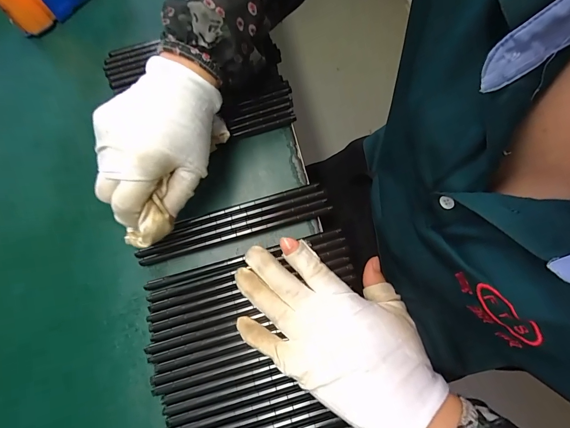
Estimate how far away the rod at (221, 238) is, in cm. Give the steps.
Edges: (138, 258), (328, 213)
True span ≈ 17.1 cm
Apparent span = sqrt((328 - 138)^2 + (258 - 213)^2) = 195 px
Focal length ≈ 330 px
Distance = focal length * true span / apparent span = 330 * 17.1 / 195 = 28.9 cm
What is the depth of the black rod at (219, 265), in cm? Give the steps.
Edges: (144, 289), (339, 232)
True span ≈ 17.5 cm
Apparent span = sqrt((339 - 144)^2 + (289 - 232)^2) = 203 px
Distance = focal length * true span / apparent span = 330 * 17.5 / 203 = 28.4 cm
